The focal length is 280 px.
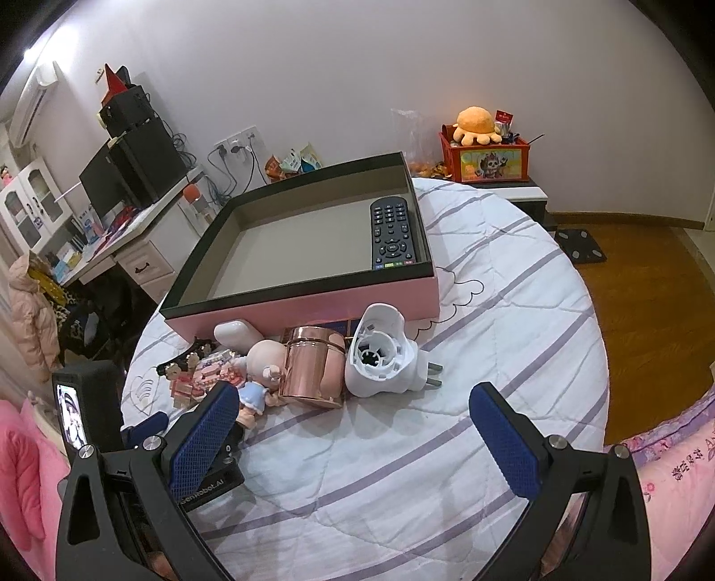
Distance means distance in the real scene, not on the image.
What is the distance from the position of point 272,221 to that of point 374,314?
29.5 cm

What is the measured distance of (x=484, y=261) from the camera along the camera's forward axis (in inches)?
9.61

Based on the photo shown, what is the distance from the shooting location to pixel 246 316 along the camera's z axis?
23.6cm

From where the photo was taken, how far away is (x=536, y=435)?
0.065 meters

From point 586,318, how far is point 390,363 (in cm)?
17.7

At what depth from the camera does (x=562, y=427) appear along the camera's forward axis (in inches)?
5.18

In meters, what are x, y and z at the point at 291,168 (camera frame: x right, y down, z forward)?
(-0.258, -0.580, 1.044)

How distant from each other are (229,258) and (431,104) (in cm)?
101.9

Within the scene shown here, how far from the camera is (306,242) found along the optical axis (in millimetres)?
341

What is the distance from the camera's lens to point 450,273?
0.812 feet

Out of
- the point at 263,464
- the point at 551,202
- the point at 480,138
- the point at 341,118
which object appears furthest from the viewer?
the point at 551,202

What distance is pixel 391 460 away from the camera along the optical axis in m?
0.159

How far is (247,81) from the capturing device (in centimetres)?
81.3

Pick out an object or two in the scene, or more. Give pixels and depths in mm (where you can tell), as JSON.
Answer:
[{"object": "white desk", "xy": [147, 263], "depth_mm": 925}, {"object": "pink box", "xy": [312, 309], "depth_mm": 224}, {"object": "plush toy", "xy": [476, 125], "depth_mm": 763}, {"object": "printed storage box", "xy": [487, 162], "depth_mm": 832}, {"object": "striped quilt", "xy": [447, 447], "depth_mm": 154}, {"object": "dark monitor", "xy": [107, 183]}]

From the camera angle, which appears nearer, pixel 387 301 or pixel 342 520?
pixel 342 520

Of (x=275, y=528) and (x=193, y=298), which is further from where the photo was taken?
(x=193, y=298)

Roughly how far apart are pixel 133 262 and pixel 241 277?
1.005m

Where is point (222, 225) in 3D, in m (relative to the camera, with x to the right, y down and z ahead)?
(-0.197, -0.123, 0.373)
